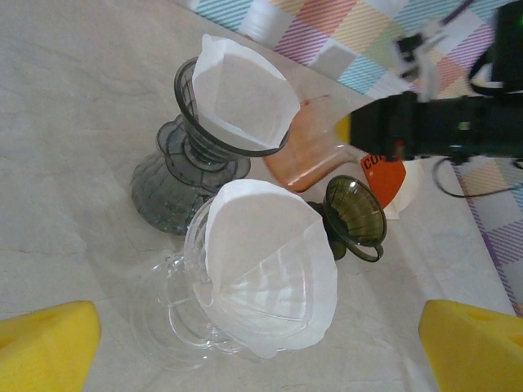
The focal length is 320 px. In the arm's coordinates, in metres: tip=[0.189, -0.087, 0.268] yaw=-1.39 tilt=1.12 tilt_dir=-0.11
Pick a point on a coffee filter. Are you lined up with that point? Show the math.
Coffee filter: pixel (270, 270)
Spot straight below the gripper: (109, 380)
Offset right in the image ~ 0.077 m
Offset up in the image ~ 0.067 m
Image right, in the arm's axes = (cos(yaw), sin(yaw)) = (cos(-1.39), sin(-1.39)) = (0.180, -0.984)
Image up, in the arm's axes = (-sin(yaw), cos(yaw)) = (0.984, 0.180)
Move = offset right * image right + offset up * image up = 0.077 * (0.180, -0.984) + 0.067 * (0.984, 0.180) = (0.080, -0.064) m
Goal = tip + move = (0.189, -0.087) + (0.080, -0.064) = (0.269, -0.151) m
Length of the move = sqrt(0.080**2 + (-0.064)**2) = 0.102 m
Lined up (within 0.02 m)? 0.102 >= 0.02, so no
